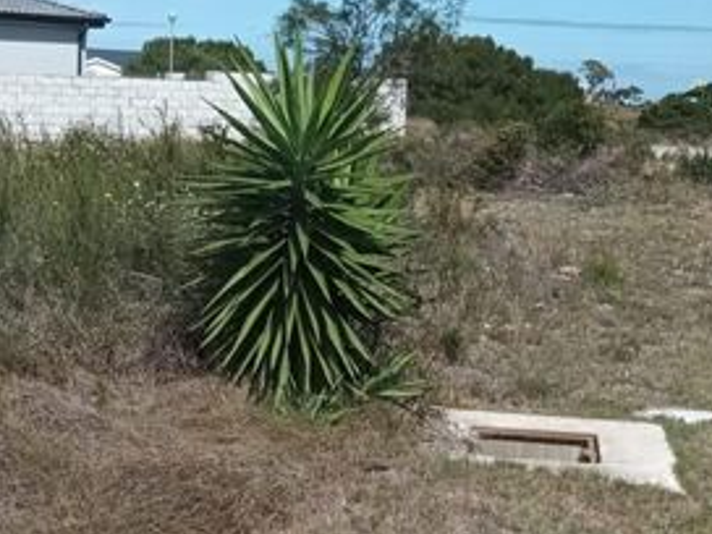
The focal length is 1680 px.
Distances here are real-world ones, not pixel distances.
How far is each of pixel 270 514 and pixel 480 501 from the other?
34.4 inches

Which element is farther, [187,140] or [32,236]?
[187,140]

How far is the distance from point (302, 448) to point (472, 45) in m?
37.0

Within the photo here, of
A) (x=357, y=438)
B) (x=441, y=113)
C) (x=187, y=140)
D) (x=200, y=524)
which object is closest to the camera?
(x=200, y=524)

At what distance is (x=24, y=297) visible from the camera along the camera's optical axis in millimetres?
8076

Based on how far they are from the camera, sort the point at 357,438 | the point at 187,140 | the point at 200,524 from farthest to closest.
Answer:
the point at 187,140
the point at 357,438
the point at 200,524

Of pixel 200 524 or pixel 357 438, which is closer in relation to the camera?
pixel 200 524

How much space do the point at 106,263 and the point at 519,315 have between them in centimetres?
399

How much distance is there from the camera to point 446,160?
72.7 feet

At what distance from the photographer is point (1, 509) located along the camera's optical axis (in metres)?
5.78

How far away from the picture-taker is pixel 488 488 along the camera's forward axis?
6.75m

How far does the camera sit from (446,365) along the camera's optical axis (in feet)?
31.2

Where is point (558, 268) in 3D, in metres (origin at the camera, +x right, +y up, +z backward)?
(1.71, -0.01, -14.27)

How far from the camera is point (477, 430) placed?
805 cm

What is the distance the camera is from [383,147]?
8.16 metres

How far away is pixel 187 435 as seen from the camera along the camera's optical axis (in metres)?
6.95

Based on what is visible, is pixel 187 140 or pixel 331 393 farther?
pixel 187 140

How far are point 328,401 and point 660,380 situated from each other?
2677 mm

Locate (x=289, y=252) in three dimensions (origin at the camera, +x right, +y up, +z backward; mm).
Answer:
(-309, 67, -7761)

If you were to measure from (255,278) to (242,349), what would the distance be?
1.12 feet

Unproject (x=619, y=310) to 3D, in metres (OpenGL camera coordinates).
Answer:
(1.91, -0.31, -12.32)

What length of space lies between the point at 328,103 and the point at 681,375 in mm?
3120

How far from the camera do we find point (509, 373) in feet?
31.4
